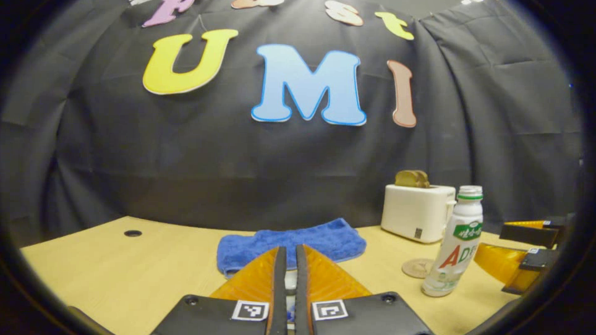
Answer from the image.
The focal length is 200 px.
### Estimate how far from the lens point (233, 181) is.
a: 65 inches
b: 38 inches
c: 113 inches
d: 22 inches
d

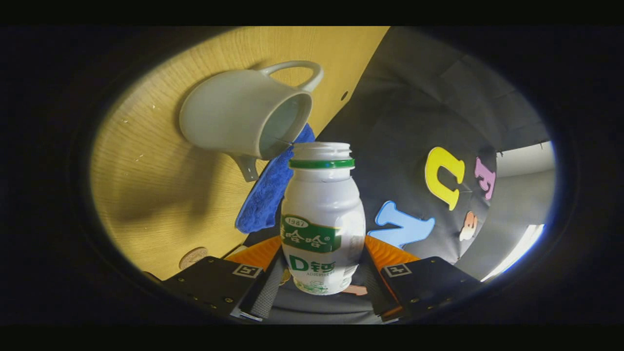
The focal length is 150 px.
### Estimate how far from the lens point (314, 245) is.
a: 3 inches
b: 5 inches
a

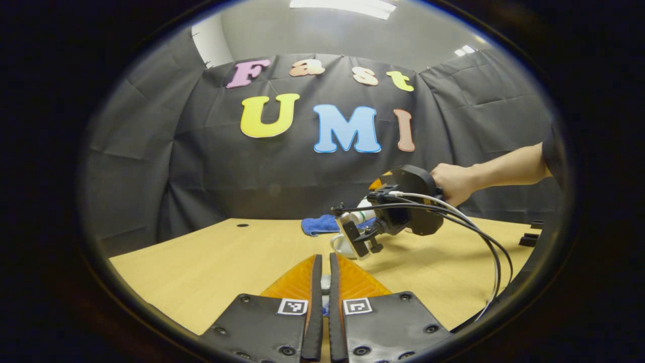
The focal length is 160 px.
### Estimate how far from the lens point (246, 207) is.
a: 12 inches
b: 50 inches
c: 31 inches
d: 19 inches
c

